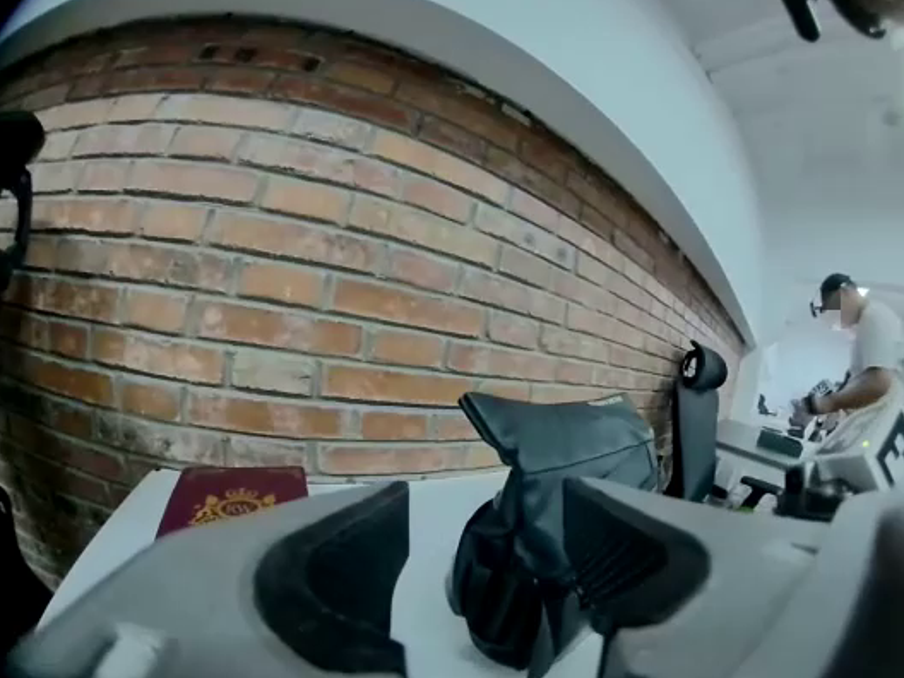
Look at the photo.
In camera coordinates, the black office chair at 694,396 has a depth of 77.4 centimetres.
